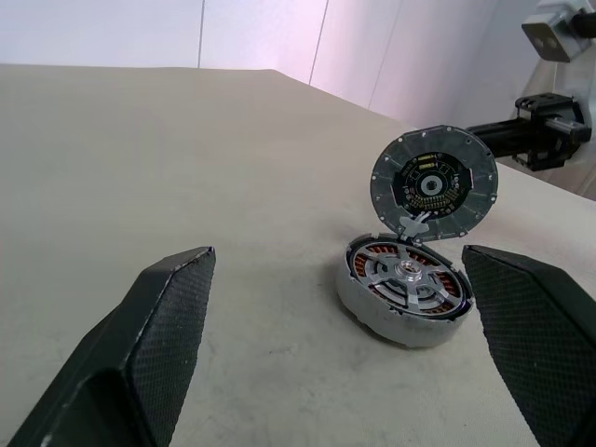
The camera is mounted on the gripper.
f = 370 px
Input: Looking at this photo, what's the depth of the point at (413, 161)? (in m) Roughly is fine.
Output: 0.27 m.
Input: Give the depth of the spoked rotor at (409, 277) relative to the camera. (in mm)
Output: 257 mm.
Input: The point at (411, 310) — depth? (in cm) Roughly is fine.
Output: 24 cm.
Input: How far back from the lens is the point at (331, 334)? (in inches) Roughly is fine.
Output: 10 in.
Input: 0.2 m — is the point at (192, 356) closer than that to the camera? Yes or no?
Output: Yes.
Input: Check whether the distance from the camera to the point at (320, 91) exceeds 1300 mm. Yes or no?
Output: No.
